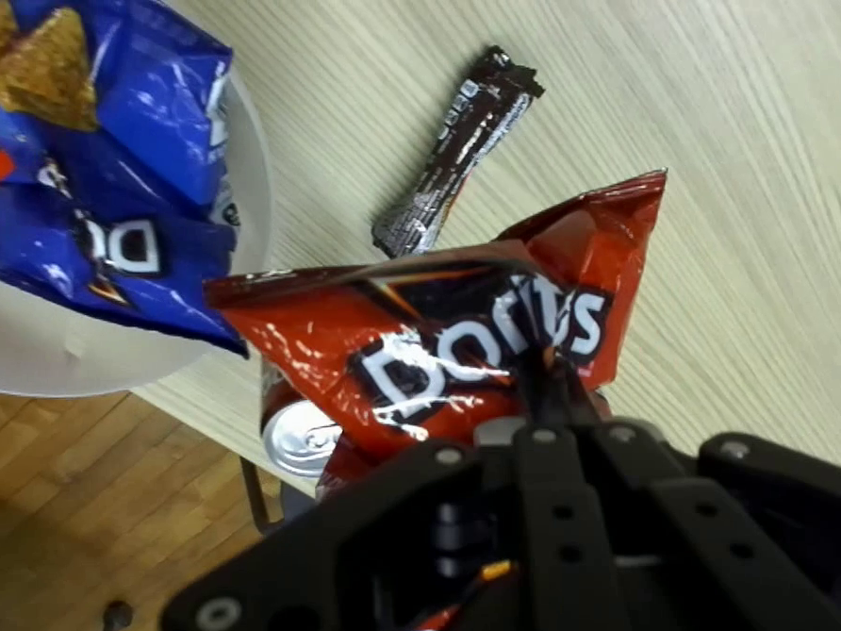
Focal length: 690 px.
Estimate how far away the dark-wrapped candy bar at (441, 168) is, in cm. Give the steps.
Physical size ≈ 12.1 cm
Opposite edges: (382, 250), (517, 65)
Apparent size = √((517 − 382)² + (250 − 65)²) = 229 px
Depth = focal length × physical size / apparent size = 690 × 12.1 / 229 = 36.5 cm
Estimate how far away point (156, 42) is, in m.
0.23
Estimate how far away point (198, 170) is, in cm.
25.8
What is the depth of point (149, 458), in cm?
144.5
